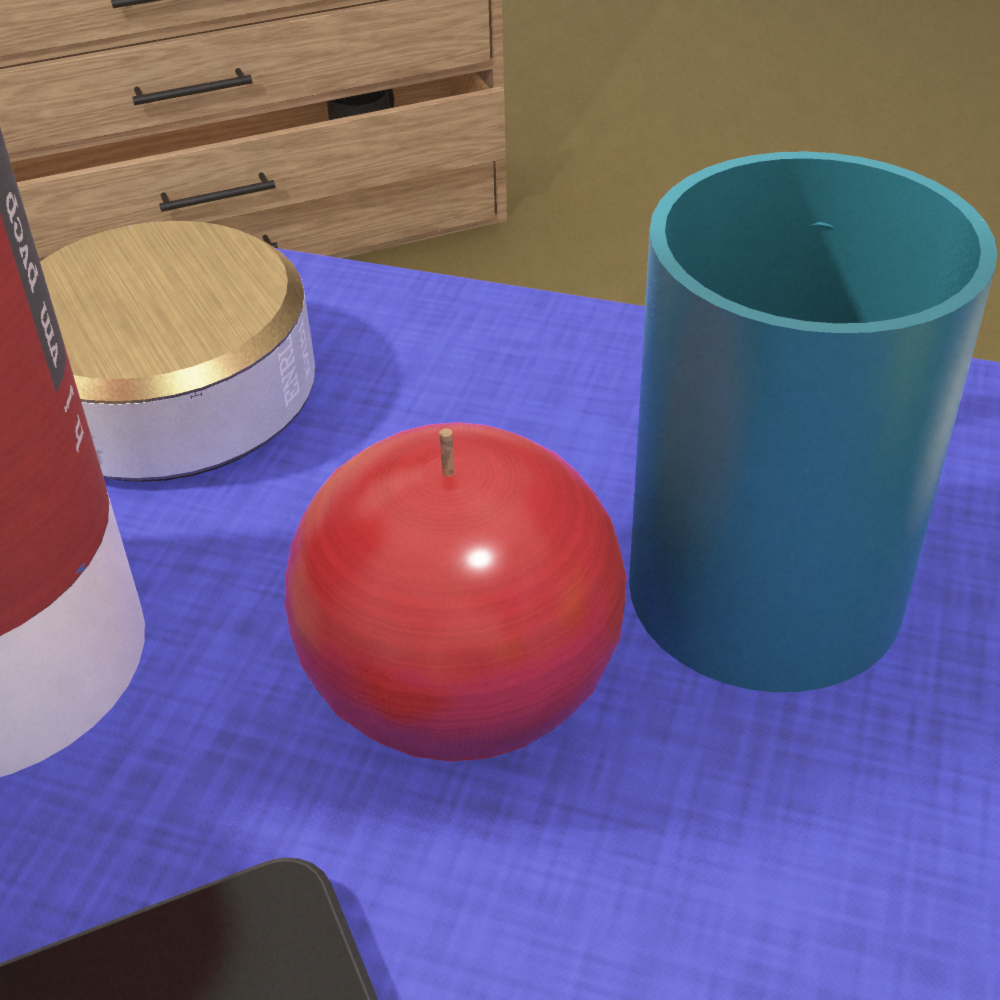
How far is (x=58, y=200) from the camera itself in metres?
1.701

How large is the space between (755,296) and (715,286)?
12 millimetres

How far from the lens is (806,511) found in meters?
0.271

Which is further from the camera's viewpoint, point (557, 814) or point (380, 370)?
point (380, 370)

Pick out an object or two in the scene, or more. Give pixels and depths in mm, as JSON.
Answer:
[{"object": "can", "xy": [181, 344], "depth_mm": 355}]

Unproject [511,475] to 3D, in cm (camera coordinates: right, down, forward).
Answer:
(0.2, -0.5, 26.8)

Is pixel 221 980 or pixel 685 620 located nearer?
pixel 221 980

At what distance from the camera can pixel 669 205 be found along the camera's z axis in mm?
275

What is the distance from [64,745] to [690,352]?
0.163 m

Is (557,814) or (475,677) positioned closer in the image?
(475,677)

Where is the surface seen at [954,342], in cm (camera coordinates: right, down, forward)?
(8.5, -2.9, 25.3)

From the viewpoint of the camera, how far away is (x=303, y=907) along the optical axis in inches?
10.32

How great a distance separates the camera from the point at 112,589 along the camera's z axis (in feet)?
0.988

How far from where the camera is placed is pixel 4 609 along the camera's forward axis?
0.888ft

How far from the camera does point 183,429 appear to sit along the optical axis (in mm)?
353

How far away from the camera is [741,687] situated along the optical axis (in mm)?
310

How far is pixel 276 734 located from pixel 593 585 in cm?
8.6

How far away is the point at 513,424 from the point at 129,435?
0.344 ft
